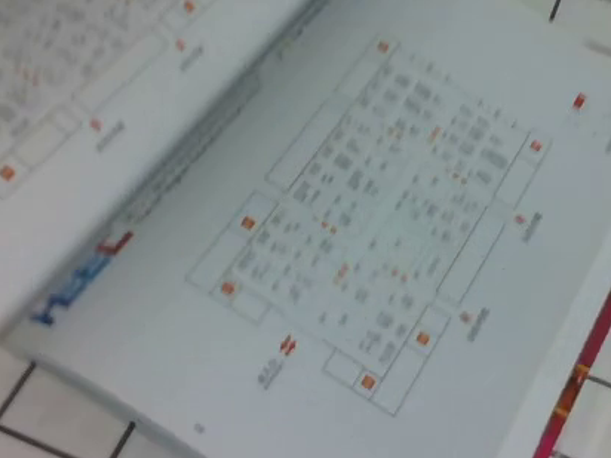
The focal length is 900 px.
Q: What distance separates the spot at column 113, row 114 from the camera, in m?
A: 0.396
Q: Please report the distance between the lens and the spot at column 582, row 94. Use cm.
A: 44.9
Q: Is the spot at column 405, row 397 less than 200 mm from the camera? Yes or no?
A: no
